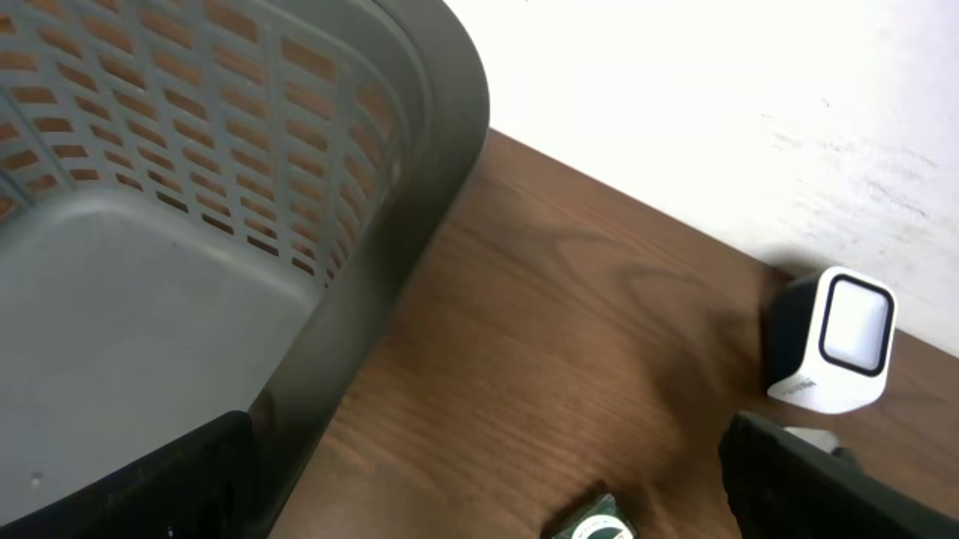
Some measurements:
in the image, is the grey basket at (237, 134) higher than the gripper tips yes
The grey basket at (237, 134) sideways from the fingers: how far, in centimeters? left 12.6
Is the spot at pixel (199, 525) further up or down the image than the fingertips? down
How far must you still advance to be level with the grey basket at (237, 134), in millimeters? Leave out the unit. 183
